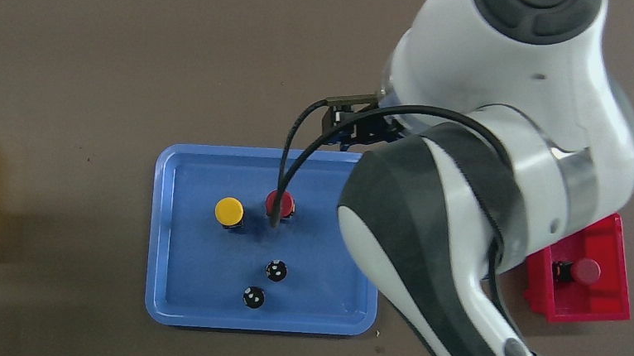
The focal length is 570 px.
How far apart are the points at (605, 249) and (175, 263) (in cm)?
61.6
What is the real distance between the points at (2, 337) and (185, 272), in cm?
28.4
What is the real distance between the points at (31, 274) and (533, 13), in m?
0.763
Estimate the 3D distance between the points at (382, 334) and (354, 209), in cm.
55.9
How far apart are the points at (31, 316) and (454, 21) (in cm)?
75.0
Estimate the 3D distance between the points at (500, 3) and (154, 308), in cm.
65.0
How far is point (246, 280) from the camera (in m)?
0.847
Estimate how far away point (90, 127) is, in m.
0.875
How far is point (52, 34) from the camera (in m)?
0.886
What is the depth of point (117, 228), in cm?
85.4
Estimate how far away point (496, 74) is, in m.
0.306
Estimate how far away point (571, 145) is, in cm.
32.0
